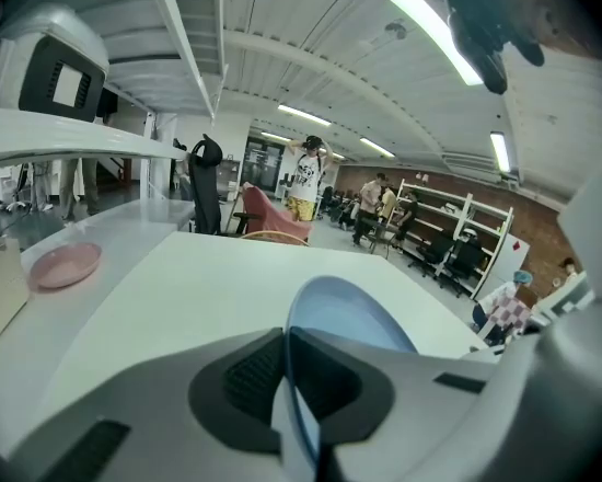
As far as I can tell, the surface at 322,162 is 6.7 feet from the camera.
As far as I can tell, the surface at 253,165 is 15.4 feet from the camera.
As far as I can tell, the surface at 278,165 is 16.0 feet from the camera.
